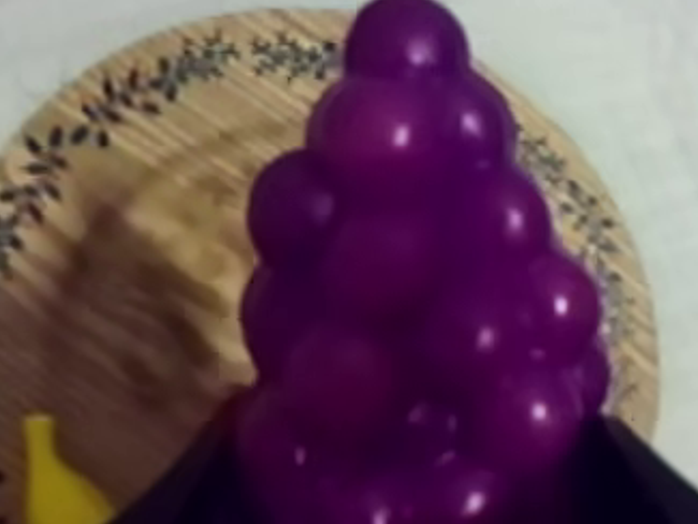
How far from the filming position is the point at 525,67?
1.302 ft

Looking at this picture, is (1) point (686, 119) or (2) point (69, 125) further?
(1) point (686, 119)

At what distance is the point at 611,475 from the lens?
0.11 meters

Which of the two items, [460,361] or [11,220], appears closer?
[460,361]

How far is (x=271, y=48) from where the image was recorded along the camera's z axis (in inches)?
14.12

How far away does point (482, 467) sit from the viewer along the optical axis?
0.379 ft

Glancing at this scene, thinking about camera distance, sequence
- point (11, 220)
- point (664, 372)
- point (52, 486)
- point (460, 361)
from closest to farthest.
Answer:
point (460, 361)
point (52, 486)
point (11, 220)
point (664, 372)

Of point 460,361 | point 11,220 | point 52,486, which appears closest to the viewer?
point 460,361

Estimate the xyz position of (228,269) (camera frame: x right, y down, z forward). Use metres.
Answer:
(-0.051, 0.003, 0.352)

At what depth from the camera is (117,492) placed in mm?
330

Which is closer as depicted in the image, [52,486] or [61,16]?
[52,486]

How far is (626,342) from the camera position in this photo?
1.239 feet

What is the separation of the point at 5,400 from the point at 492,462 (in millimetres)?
263

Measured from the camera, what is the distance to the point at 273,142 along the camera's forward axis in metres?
0.36

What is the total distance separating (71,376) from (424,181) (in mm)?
256

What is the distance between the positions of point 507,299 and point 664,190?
1.063ft

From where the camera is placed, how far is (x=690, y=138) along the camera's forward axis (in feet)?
1.36

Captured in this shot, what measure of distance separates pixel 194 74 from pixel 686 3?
27.7 cm

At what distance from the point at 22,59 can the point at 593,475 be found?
316 mm

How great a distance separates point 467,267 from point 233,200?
25.0 cm

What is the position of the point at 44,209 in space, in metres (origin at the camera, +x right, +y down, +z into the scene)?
(-0.128, -0.022, 0.332)

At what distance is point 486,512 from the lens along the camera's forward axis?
114mm

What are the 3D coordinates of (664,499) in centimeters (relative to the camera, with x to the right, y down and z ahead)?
(4.0, 3.0, 9.7)
